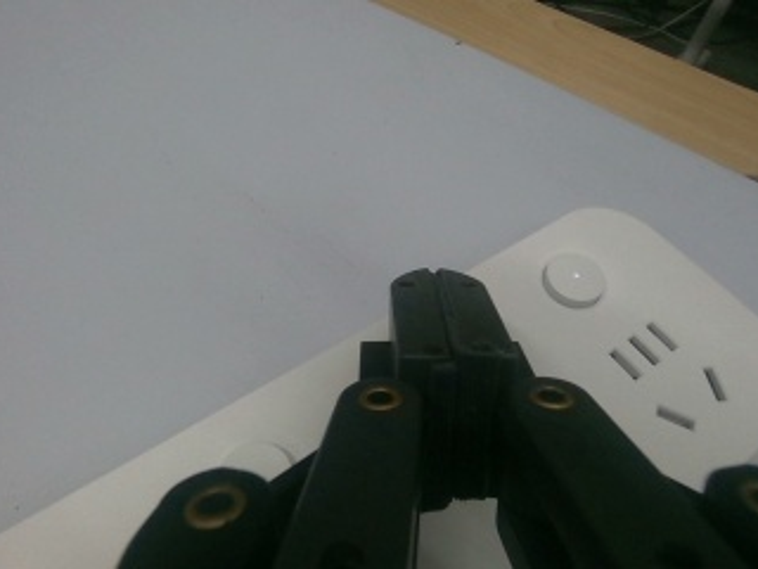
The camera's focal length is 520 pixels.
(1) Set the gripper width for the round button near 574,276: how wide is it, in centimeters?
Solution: 1.5 centimeters
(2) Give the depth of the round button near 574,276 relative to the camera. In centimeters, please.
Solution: 12.2 centimeters
